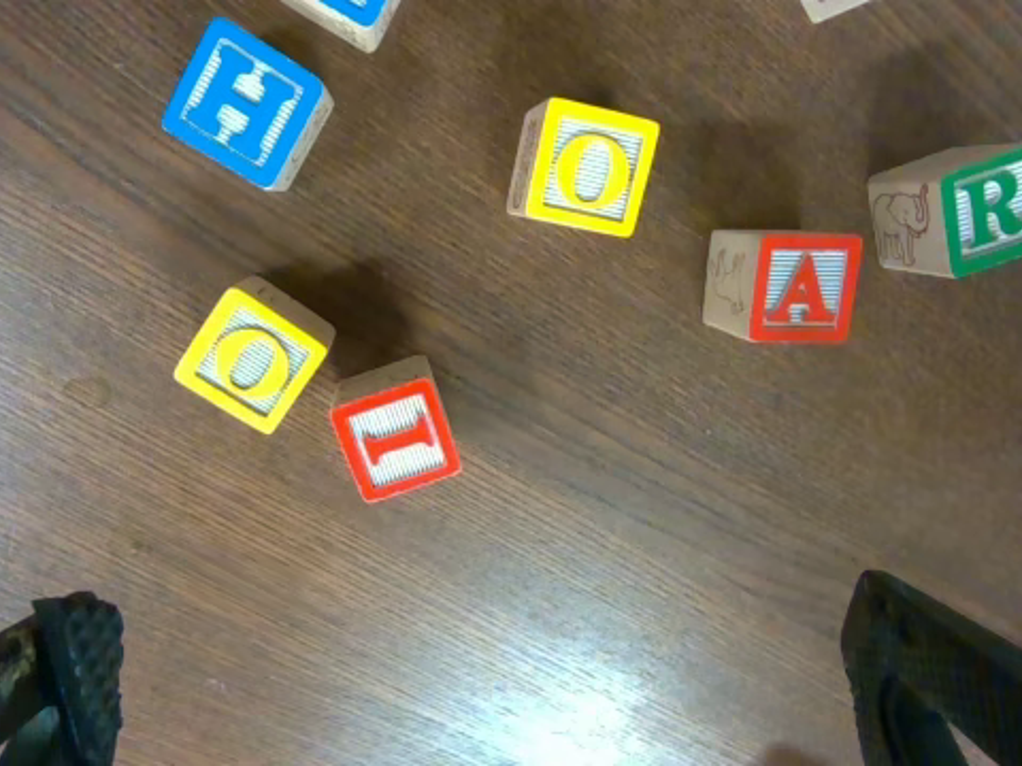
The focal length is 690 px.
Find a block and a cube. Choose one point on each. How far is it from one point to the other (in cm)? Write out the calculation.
Block: pixel (584, 152), depth ≈ 17.7 cm
Cube: pixel (959, 203), depth ≈ 18.8 cm
Offset in the image plane ≈ 10.6 cm
Depth offset = 18.8 − 17.7 = 1.1 cm
Distance = √(offset in the image plane² + depth offset²) = √(10.6² + 1.1²) = 10.7 cm
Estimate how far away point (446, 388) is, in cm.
22.1
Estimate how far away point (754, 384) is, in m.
0.230
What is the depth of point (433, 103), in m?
0.198
